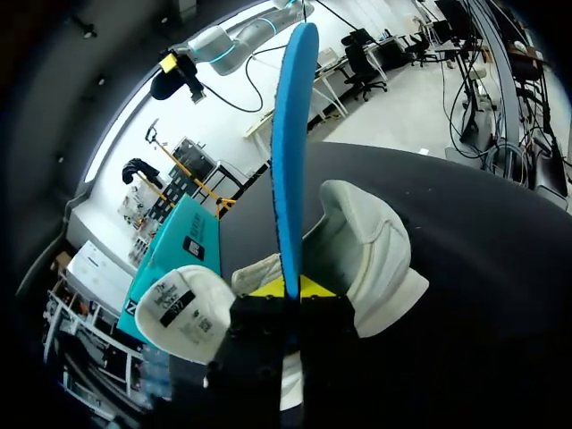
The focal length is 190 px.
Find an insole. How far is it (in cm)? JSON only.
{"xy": [295, 134], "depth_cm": 7.4}
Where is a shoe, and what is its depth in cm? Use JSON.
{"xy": [371, 260], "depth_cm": 10.0}
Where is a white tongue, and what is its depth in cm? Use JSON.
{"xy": [183, 308], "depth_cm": 10.8}
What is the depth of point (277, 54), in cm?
238.1
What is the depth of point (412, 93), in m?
1.751
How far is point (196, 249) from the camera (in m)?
0.378
